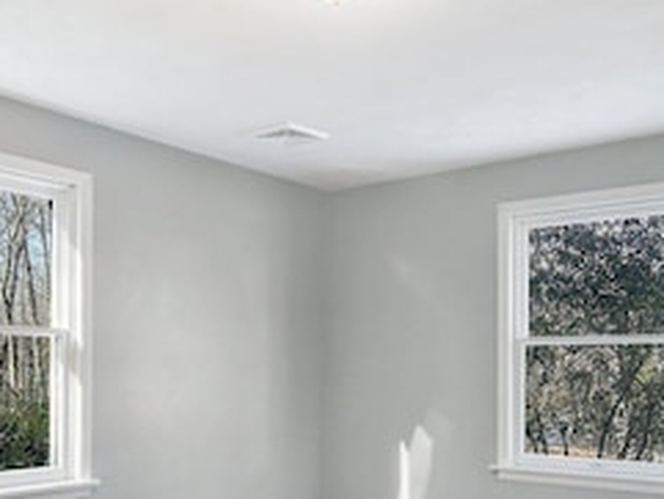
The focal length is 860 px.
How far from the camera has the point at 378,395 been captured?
528cm

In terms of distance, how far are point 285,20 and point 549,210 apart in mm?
2313

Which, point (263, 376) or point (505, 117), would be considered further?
point (263, 376)

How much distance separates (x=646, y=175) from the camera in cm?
462

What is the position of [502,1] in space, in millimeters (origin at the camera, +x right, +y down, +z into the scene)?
(520, -765, 2986)

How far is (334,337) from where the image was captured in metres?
5.50

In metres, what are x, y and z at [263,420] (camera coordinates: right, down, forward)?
(-0.41, 1.02, 4.98)

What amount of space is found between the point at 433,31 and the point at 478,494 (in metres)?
2.74

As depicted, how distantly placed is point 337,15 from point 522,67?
904 mm

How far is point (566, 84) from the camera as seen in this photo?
380 centimetres

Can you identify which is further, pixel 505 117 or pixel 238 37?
pixel 505 117

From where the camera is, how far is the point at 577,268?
15.9 feet

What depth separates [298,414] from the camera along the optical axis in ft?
17.3

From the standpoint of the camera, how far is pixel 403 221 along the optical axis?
5.35 m

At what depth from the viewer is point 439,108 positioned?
4.07 meters

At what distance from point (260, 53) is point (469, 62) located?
80 centimetres

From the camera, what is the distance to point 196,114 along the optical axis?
4037 mm

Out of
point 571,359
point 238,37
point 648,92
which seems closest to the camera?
point 238,37

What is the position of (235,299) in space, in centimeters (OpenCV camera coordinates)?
(-56, 29, 487)

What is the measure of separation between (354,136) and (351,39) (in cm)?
122

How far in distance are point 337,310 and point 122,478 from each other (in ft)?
6.50

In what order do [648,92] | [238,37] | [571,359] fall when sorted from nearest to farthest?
[238,37] → [648,92] → [571,359]
